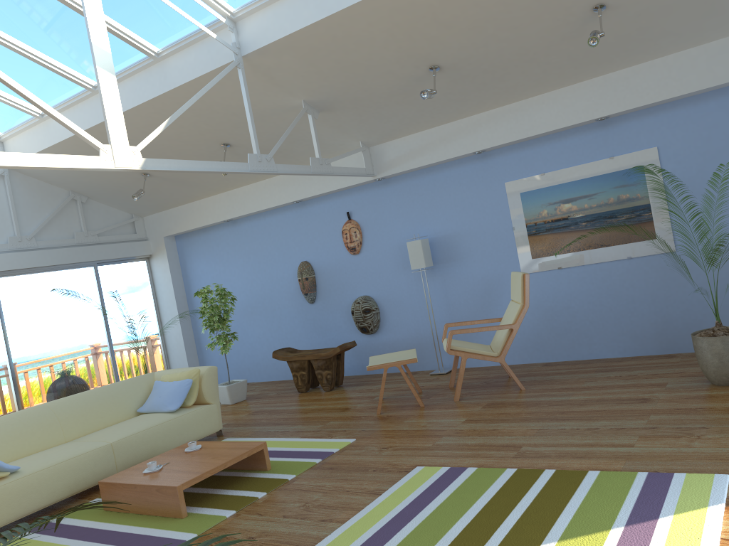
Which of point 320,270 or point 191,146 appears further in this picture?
point 320,270

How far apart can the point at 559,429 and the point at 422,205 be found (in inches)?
130

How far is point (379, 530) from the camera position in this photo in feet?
10.2

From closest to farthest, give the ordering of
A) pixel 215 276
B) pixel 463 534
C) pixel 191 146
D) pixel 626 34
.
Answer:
pixel 463 534 → pixel 626 34 → pixel 191 146 → pixel 215 276

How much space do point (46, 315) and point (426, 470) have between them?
584cm

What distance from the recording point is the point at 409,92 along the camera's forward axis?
19.3ft

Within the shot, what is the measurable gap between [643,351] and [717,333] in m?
1.44

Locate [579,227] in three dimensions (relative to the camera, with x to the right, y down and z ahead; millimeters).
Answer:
(2042, -429, 5987)

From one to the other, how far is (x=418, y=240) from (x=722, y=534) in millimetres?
4468

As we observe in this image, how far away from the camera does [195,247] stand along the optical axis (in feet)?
29.1

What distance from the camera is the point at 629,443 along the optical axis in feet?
12.0

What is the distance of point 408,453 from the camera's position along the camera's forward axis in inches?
167

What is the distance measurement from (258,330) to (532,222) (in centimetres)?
396

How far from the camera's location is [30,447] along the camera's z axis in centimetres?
491

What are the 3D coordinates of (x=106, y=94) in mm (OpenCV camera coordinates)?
(-1722, -1190, 4212)

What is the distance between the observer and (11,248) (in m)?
7.47

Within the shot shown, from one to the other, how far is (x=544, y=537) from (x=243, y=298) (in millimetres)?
6305

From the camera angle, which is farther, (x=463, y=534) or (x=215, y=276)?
(x=215, y=276)

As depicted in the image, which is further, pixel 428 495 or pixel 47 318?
pixel 47 318

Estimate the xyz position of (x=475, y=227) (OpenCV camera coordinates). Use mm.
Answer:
(1152, -470, 6567)

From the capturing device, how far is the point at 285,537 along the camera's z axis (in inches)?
128

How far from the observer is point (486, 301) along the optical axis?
659 centimetres

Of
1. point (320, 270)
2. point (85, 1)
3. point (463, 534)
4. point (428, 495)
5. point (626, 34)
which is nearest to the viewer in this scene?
point (463, 534)
